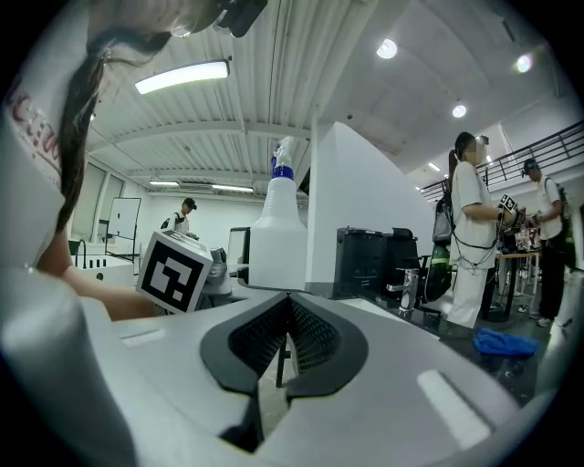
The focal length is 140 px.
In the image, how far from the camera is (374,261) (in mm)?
1492

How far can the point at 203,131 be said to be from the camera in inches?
64.70

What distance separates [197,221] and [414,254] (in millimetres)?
5192

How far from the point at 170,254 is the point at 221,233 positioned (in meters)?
4.377

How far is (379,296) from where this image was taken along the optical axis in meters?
0.613

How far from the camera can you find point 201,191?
367.4 centimetres

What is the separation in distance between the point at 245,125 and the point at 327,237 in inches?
79.31

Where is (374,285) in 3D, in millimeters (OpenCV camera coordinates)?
(994, 657, 1462)

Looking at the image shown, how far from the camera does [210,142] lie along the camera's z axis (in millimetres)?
2197

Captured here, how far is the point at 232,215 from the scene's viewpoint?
13.268ft

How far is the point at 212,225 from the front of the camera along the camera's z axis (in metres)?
3.902

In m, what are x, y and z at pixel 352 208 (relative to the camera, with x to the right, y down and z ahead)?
(0.951, -0.356, 2.059)

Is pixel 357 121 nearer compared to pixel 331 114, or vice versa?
pixel 331 114

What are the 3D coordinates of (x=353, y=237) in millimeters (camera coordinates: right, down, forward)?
(694, 76, 1486)

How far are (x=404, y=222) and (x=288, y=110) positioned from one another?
294.1 cm

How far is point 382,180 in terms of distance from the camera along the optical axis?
95.82 inches

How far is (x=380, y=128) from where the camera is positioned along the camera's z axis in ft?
13.960

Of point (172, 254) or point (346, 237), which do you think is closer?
point (172, 254)

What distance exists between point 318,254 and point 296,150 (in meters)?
2.149

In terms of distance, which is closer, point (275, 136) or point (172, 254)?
point (172, 254)

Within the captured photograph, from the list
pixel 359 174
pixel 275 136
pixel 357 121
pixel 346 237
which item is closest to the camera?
pixel 346 237

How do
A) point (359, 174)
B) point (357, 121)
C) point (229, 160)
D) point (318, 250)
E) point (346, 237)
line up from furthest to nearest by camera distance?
point (357, 121) > point (229, 160) > point (359, 174) > point (346, 237) > point (318, 250)

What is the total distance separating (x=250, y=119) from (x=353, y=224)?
7.408 ft
